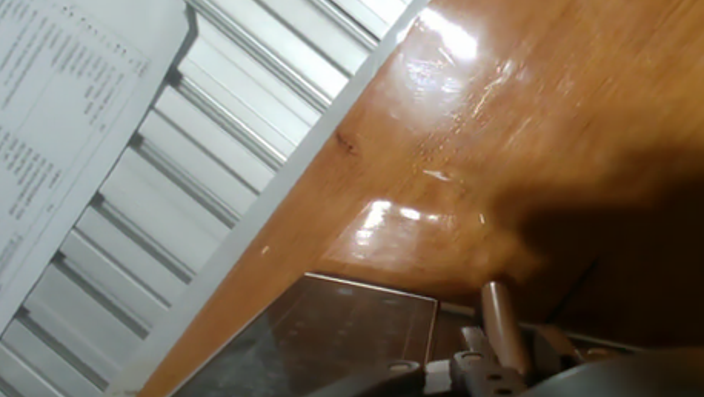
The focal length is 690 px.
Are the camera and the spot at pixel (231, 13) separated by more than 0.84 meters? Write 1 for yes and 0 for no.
0
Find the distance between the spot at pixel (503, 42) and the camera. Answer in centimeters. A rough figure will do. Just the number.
39
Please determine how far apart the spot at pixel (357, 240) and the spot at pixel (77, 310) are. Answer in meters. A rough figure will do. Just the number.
0.18
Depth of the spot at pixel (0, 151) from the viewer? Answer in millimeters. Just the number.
440
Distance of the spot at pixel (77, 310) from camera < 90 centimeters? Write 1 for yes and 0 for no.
1
